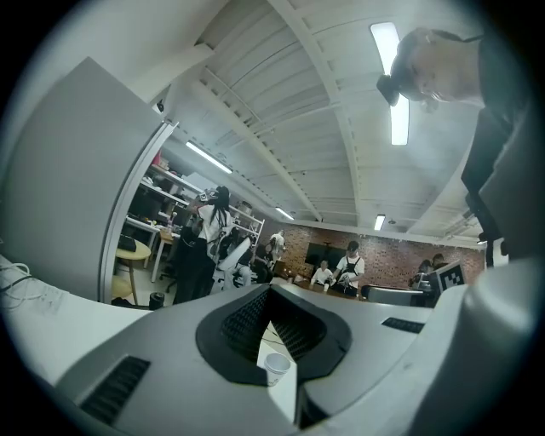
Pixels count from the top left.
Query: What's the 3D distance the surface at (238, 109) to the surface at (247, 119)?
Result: They're about 0.23 m apart.
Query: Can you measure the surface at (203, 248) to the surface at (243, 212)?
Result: Somewhere around 2.83 m.
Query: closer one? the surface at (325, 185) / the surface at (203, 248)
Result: The surface at (203, 248) is nearer the lens.
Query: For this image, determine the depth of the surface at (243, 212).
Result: I'd estimate 3.99 m.
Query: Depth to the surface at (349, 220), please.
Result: The surface at (349, 220) sits about 4.34 m away.
